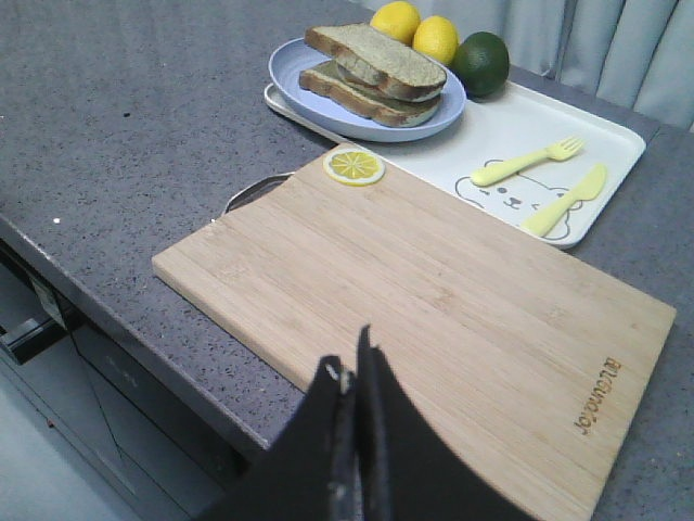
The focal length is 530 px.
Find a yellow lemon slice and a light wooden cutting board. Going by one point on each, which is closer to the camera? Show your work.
Yellow lemon slice: at (355, 167), depth ≈ 50.2 cm
Light wooden cutting board: at (524, 352), depth ≈ 36.9 cm
Depths: 36.9 < 50.2
Closer: light wooden cutting board
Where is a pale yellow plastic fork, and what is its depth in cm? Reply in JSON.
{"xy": [567, 147], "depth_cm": 59.0}
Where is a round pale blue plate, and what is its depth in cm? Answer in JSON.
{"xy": [295, 56], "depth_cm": 63.2}
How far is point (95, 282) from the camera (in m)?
0.397
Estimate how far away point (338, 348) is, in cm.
35.7
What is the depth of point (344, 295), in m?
0.391
